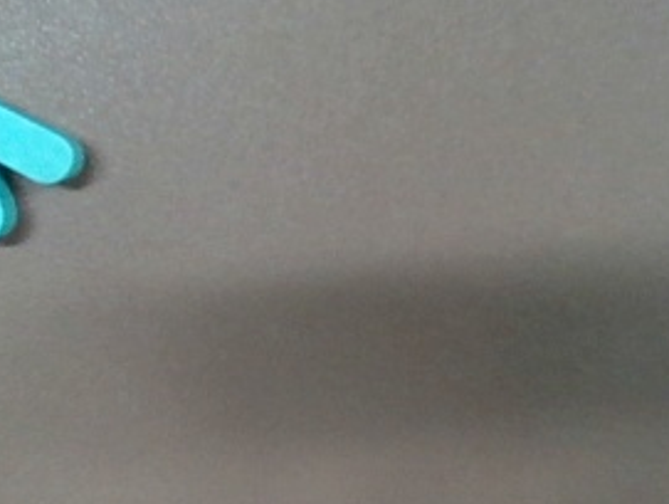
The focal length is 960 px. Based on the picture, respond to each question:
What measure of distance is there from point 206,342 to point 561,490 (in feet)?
0.23

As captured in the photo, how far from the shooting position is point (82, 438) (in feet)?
0.54

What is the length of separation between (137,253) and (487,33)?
0.227 feet

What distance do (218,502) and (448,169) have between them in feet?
0.23

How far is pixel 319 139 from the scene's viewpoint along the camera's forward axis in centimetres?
16.4

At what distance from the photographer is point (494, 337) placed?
0.17 metres

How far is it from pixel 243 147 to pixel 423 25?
36mm

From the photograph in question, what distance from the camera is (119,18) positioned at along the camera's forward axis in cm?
16.1

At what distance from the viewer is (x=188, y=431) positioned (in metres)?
0.17

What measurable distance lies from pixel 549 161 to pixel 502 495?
0.193 ft

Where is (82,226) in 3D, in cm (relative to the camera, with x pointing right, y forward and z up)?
(-4.3, 16.3, 0.4)

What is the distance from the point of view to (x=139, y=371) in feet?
0.54

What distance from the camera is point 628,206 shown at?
16.7 cm

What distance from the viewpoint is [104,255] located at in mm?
164

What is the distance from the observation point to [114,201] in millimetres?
163

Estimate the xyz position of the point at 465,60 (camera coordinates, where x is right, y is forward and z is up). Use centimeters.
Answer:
(2.1, 16.4, 3.2)

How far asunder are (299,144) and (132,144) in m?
0.03

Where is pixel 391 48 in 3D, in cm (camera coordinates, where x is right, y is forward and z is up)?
(0.9, 16.3, 3.4)
